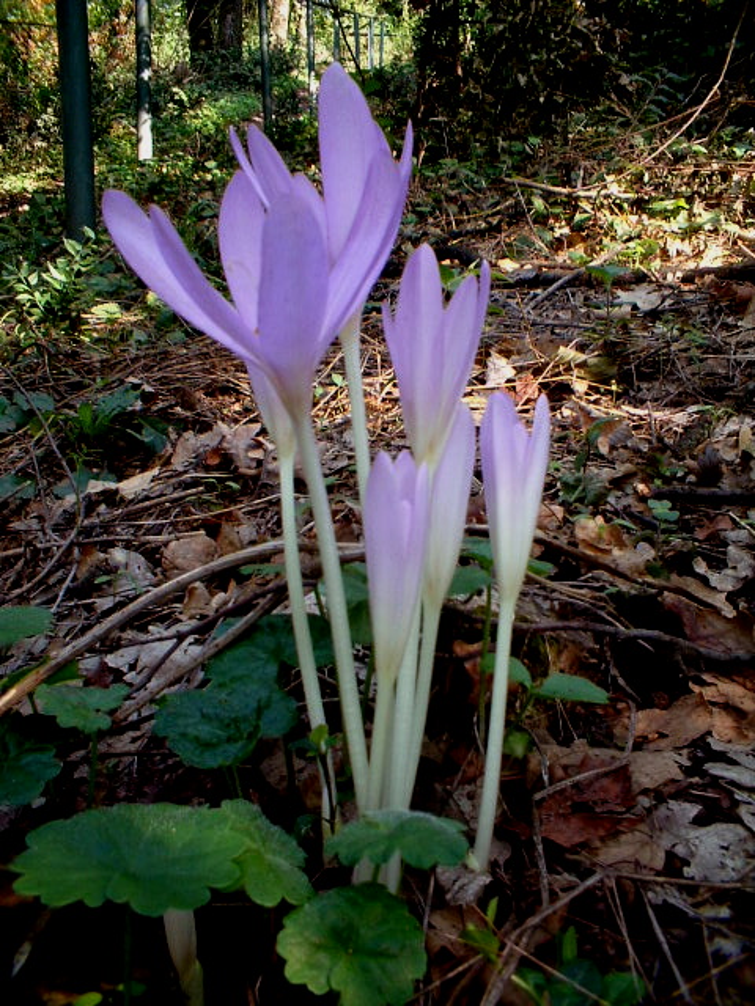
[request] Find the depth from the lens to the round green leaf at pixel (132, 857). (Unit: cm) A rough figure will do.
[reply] The round green leaf at pixel (132, 857) sits about 28 cm away.
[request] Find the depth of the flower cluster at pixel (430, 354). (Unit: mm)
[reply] Its depth is about 309 mm.
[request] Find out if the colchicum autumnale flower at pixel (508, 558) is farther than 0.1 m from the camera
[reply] Yes
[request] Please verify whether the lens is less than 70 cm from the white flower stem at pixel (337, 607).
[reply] Yes
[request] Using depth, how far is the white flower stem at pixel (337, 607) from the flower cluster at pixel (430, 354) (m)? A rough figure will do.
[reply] Estimated: 0.07 m.
